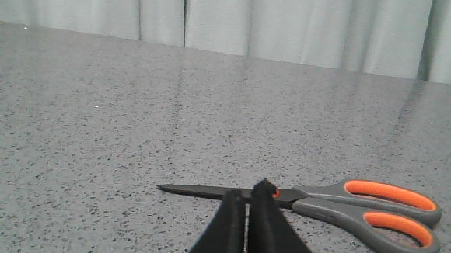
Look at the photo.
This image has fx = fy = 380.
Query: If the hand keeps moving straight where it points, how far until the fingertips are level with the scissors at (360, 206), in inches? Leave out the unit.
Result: 5.4
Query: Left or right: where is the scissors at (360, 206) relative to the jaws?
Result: right
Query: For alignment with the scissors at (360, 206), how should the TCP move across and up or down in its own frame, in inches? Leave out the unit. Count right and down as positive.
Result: 3.2, 3.6
